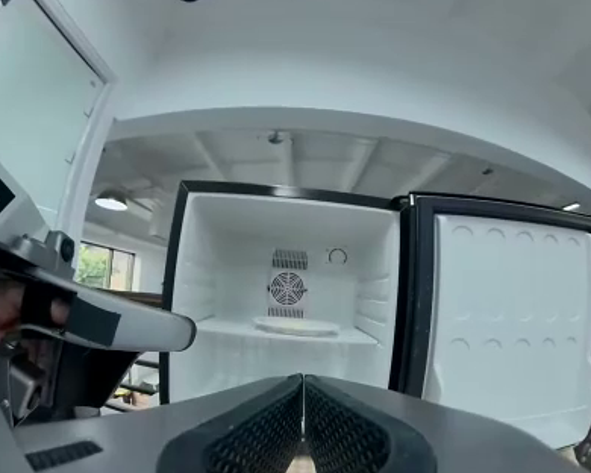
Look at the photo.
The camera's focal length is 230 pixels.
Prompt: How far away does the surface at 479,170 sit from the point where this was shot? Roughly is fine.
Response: ~3017 mm

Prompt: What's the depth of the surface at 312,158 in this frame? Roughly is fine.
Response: ~3533 mm

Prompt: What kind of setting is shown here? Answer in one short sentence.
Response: It is an indoor room with a white ceiling and a window off to the left.

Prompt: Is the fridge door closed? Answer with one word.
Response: No

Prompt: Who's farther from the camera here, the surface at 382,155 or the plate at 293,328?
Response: the surface at 382,155

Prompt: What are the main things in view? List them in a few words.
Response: open mini fridge, white plate, gripper fingers, ceiling lamp, window

